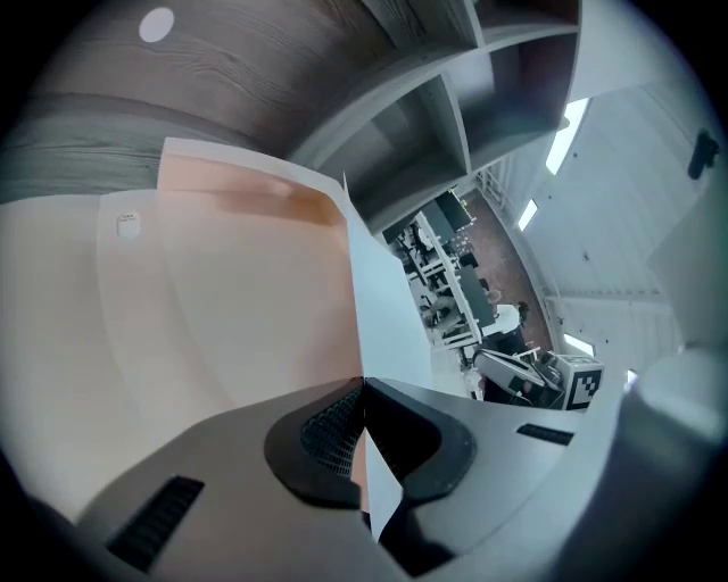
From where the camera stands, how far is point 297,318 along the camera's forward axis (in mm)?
163

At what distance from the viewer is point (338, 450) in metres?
0.07

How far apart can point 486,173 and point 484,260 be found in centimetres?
229.1

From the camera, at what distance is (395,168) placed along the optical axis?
15.19 inches

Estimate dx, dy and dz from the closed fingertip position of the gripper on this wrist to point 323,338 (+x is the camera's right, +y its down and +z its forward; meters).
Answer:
(-0.050, -0.007, 0.068)

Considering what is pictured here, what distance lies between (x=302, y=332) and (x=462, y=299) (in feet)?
7.61

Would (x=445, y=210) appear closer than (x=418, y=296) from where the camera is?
Yes

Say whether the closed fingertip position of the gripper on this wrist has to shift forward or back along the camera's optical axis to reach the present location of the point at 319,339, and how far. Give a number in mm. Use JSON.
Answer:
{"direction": "forward", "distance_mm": 63}

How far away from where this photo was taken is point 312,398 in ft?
0.26

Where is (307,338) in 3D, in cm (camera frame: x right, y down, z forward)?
(-5.5, 4.3, 16.3)

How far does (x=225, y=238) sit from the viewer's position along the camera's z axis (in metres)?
0.13

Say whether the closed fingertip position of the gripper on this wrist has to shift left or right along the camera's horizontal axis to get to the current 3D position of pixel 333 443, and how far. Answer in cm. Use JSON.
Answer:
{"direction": "left", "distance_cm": 2.3}

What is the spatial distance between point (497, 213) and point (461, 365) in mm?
4094

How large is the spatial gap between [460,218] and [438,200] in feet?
1.35

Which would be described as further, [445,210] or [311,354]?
[445,210]

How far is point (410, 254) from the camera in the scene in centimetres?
107.8

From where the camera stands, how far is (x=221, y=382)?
0.09m

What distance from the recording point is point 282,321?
5.92 inches

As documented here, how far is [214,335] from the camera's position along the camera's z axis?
100 millimetres

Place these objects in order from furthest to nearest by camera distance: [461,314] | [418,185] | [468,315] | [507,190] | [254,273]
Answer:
[507,190] → [461,314] → [468,315] → [418,185] → [254,273]

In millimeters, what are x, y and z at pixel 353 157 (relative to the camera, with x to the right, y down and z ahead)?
(-22, -313, 329)

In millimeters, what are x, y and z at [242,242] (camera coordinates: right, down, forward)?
(-118, -51, 145)

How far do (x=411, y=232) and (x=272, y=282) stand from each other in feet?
11.35

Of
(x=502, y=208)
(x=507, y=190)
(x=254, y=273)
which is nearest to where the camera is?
(x=254, y=273)

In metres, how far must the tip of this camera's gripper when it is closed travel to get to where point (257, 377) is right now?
0.09

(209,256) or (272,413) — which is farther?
(209,256)

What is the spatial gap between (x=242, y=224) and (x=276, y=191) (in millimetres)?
65
